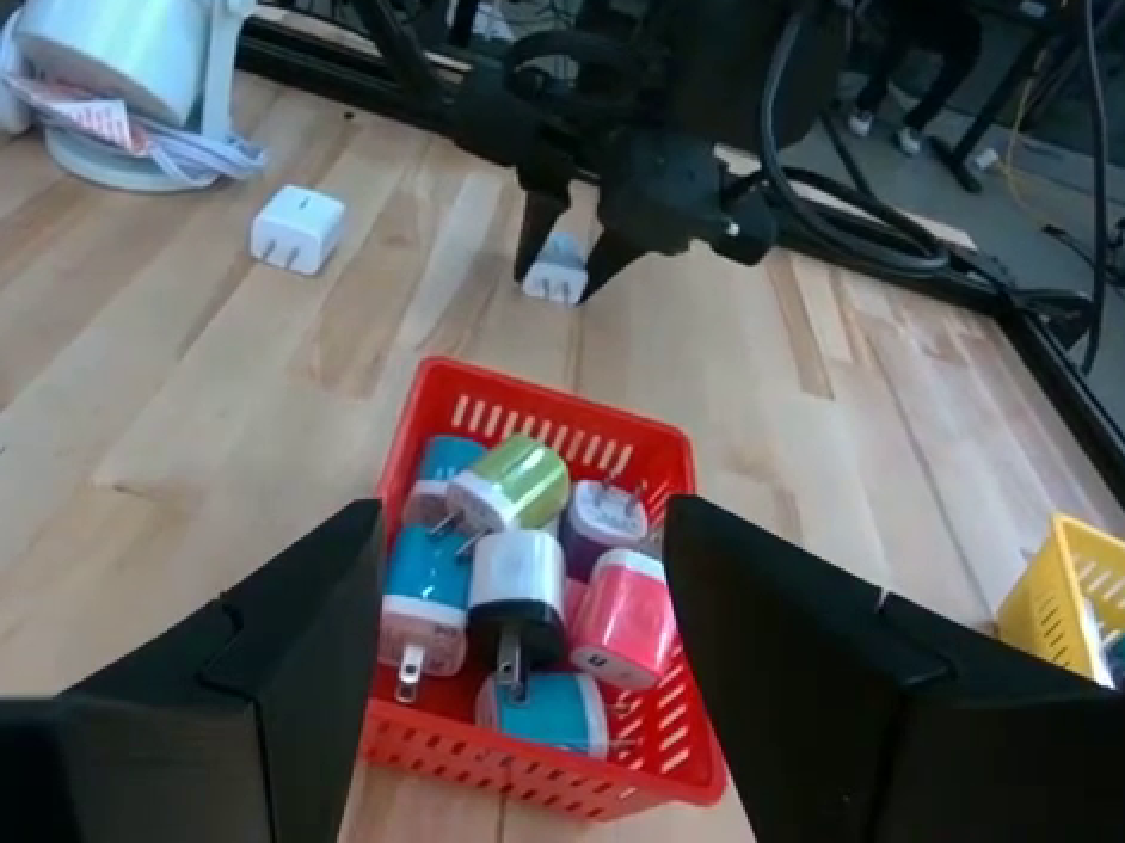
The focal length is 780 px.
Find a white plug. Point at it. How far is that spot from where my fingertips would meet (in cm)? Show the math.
Where the fingertips would meet: pixel (545, 538), depth ≈ 10.9 cm
White plug: pixel (294, 230), depth ≈ 41.8 cm
Forward = object depth − fingertip depth = 41.8 − 10.9 = 30.9 cm
Right of the fingertips ≈ -10.4 cm
Down from the fingertips ≈ -11.2 cm
Straight-line distance = √(forward² + right² + down²) = √(30.9² + (-10.4)² + (-11.2)²) = 34.5 cm
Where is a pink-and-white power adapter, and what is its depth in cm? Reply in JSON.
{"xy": [624, 631], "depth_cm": 23.8}
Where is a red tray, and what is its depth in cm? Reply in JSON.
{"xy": [469, 402], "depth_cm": 31.4}
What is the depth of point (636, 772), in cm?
20.5
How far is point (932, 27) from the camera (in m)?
3.47
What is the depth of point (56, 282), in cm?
37.4
